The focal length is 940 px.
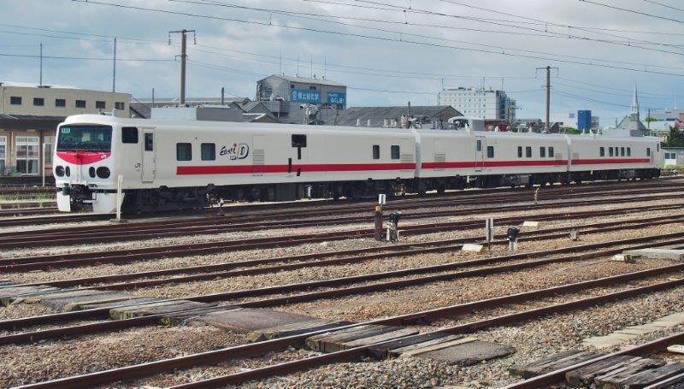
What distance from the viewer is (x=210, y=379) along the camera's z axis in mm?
8664

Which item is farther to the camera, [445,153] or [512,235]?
[445,153]

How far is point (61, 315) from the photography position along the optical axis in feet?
38.8

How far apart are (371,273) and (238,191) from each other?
16.6m

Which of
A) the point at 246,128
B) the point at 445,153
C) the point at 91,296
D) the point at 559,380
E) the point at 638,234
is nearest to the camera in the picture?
the point at 559,380

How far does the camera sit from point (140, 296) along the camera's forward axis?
1394 centimetres

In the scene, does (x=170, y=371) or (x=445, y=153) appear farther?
(x=445, y=153)

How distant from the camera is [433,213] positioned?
3066cm

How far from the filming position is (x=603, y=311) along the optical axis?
13.3m

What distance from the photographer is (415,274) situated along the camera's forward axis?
16.9 m

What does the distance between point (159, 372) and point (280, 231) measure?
1571cm

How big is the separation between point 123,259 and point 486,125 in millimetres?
34658

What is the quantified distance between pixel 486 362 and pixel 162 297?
229 inches

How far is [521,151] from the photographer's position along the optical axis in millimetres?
47500

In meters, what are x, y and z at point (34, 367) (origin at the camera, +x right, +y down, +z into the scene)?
(-3.04, 1.71, 9.27)

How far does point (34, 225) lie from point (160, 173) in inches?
178

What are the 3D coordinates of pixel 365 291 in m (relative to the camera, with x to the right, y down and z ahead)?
(0.37, 1.54, 14.81)

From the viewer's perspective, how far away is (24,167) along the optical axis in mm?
54469

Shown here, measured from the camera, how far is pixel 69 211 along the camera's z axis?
2933 centimetres

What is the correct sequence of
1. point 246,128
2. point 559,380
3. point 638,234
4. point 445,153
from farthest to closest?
point 445,153 → point 246,128 → point 638,234 → point 559,380

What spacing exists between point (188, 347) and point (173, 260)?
8258 mm

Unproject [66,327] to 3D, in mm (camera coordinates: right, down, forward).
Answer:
(-3387, 1628, 11523)
